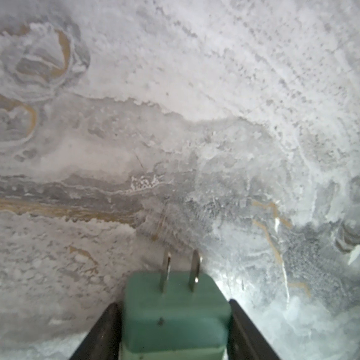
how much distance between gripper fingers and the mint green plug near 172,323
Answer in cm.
Roughly 2.2 centimeters.
